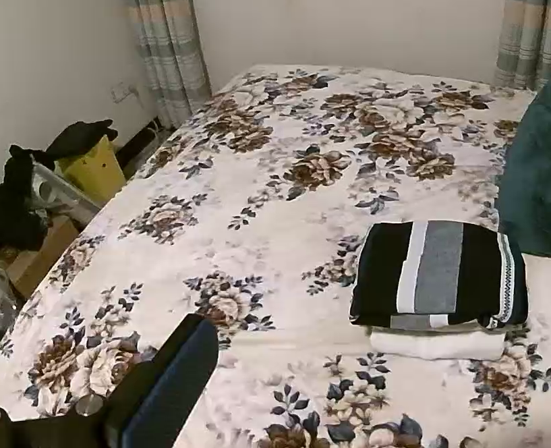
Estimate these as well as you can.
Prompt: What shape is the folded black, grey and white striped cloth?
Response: It is roughly rectangular with softly rounded edges.

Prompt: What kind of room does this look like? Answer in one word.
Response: Bedroom

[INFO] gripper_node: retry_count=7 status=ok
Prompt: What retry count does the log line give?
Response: 7 retries

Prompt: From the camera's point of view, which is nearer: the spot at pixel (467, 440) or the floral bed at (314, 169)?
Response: The spot at pixel (467, 440)

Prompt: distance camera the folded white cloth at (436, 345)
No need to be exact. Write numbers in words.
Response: Sixty-four centimetres

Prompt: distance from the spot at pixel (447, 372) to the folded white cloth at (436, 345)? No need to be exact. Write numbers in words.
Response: Five centimetres

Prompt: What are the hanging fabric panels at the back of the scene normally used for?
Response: They are curtains, normally used to cover a window and block light.

